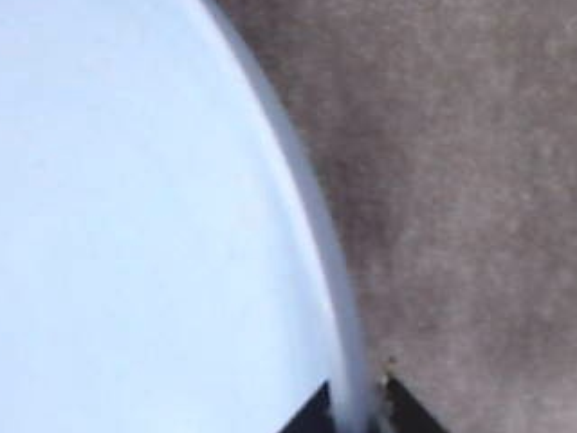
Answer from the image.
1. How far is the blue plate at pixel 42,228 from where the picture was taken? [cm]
19.5cm
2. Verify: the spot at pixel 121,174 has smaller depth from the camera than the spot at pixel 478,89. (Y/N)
Y
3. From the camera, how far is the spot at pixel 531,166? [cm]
21.9cm
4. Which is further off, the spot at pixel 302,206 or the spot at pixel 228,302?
the spot at pixel 228,302
